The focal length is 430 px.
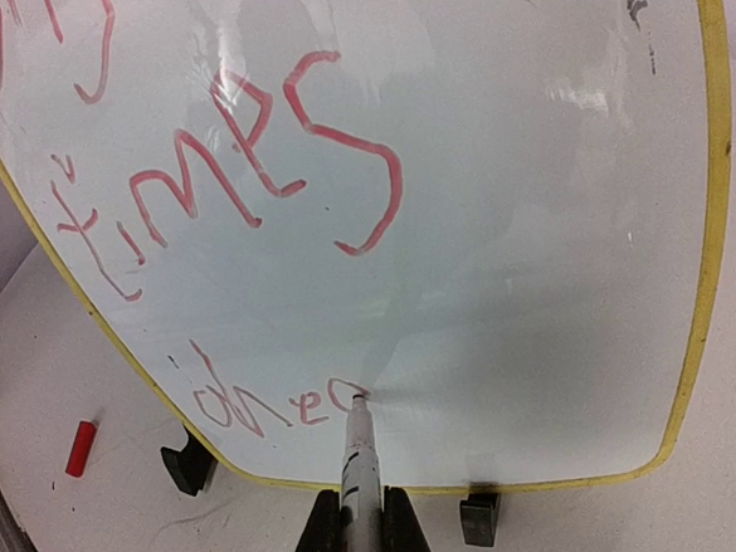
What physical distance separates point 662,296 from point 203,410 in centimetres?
17.7

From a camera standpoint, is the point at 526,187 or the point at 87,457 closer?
the point at 526,187

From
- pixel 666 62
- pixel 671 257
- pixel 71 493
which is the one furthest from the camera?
pixel 71 493

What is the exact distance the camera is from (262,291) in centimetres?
12.1

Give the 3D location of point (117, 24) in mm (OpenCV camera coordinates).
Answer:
(-59, -60, 80)

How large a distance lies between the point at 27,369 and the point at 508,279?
0.43 meters

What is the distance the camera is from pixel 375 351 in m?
0.13

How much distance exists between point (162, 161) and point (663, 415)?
0.556ft

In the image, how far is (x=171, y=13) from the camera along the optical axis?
0.252ft

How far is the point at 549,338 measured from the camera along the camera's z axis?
10.9cm

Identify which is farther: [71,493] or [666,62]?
[71,493]

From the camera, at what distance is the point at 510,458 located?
0.484ft

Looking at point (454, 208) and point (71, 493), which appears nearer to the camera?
point (454, 208)

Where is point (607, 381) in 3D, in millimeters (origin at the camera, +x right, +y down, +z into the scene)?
(71, 31, 113)

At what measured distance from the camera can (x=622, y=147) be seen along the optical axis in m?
0.07

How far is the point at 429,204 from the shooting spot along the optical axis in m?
0.09

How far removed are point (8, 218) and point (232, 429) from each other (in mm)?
496

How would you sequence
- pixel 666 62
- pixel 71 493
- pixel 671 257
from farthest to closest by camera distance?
pixel 71 493, pixel 671 257, pixel 666 62

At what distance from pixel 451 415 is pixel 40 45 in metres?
0.17

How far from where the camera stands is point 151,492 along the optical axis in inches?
8.74

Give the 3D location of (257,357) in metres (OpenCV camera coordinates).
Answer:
(-0.037, 0.028, 0.141)

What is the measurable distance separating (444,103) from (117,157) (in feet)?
0.29

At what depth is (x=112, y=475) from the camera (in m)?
0.23
